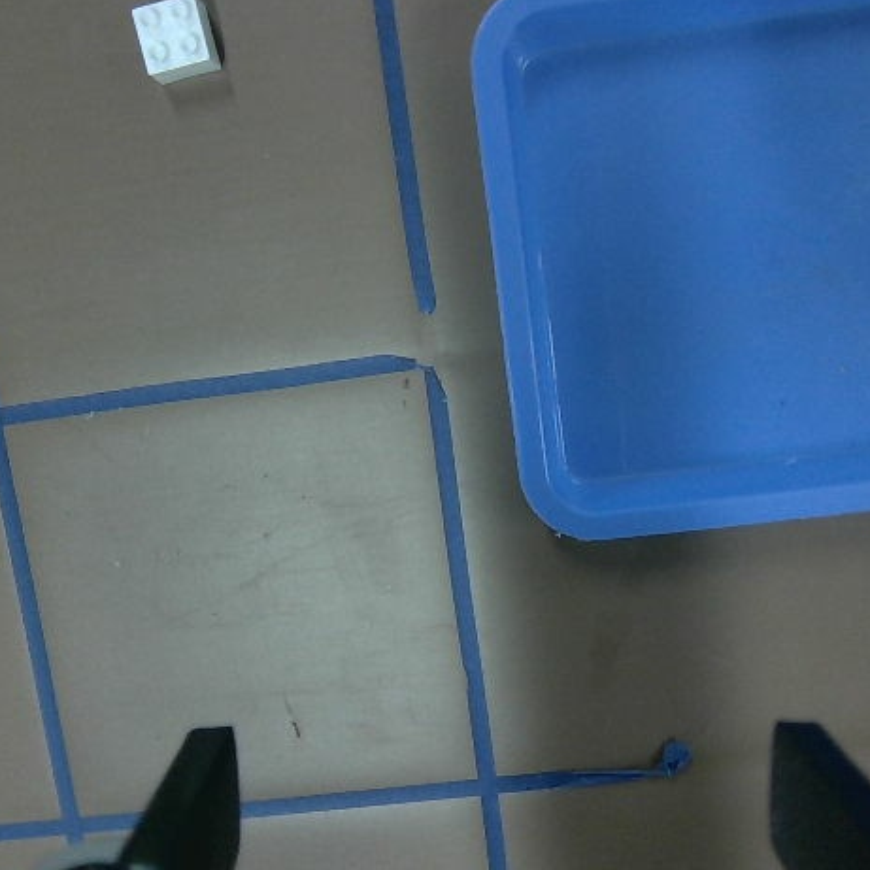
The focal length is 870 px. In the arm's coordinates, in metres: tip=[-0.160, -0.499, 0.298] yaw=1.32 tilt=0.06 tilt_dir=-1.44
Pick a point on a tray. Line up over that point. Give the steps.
Tray: pixel (765, 180)
Spot straight below the gripper: (498, 453)
Gap right in the image ≈ 0.133 m
Gap up in the image ≈ 0.139 m
Image right, in the arm's axes = (cos(yaw), sin(yaw)) = (cos(1.32), sin(1.32)) = (0.248, 0.969)
Image up, in the arm's axes = (-sin(yaw), cos(yaw)) = (-0.969, 0.248)
Move = gap right · image right + gap up · image up = 0.133 · (0.248, 0.969) + 0.139 · (-0.969, 0.248) = (-0.102, 0.163) m
Goal = tip + move = (-0.160, -0.499) + (-0.102, 0.163) = (-0.262, -0.336) m
Distance to move = √((-0.102)² + 0.163²) = 0.192 m
Lined up before moving (within 0.02 m)? 0.192 ≥ 0.02, so no
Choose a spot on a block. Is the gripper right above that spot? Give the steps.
Block: pixel (174, 25)
Spot straight below the gripper: (498, 453)
Gap right in the image ≈ -0.161 m
Gap up in the image ≈ 0.218 m
Image right, in the arm's axes = (cos(yaw), sin(yaw)) = (cos(1.32), sin(1.32)) = (0.248, 0.969)
Image up, in the arm's axes = (-sin(yaw), cos(yaw)) = (-0.969, 0.248)
Move = gap right · image right + gap up · image up = -0.161 · (0.248, 0.969) + 0.218 · (-0.969, 0.248) = (-0.251, -0.102) m
Goal = tip + move = (-0.160, -0.499) + (-0.251, -0.102) = (-0.411, -0.601) m
Distance to move = √((-0.251)² + (-0.102)²) = 0.271 m
Lined up (within 0.02 m)? 0.271 ≥ 0.02, so no
